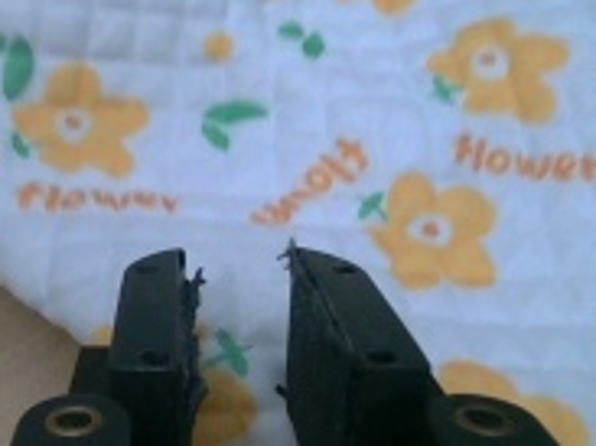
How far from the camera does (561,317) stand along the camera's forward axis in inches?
4.79

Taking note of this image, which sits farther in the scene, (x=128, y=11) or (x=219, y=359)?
(x=128, y=11)

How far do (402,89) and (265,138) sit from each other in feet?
0.114

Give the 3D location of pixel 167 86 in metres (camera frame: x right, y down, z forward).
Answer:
(-0.029, -0.030, 0.154)

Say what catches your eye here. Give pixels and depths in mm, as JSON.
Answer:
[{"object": "dress", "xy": [483, 125], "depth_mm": 154}]

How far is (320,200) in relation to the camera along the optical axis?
0.447ft

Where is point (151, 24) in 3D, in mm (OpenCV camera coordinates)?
(-33, -44, 157)

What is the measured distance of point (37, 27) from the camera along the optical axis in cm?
14.7

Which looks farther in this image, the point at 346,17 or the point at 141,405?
the point at 346,17

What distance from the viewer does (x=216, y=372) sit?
9.7cm

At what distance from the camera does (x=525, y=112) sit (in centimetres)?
16.2

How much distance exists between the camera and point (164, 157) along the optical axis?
5.50 inches

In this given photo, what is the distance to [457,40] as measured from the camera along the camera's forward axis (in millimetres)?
175

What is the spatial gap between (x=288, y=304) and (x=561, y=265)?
5.1 centimetres

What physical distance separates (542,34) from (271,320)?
104 millimetres

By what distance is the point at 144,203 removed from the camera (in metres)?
0.128

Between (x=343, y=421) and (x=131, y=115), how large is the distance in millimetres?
92

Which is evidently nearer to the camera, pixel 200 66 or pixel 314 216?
pixel 314 216
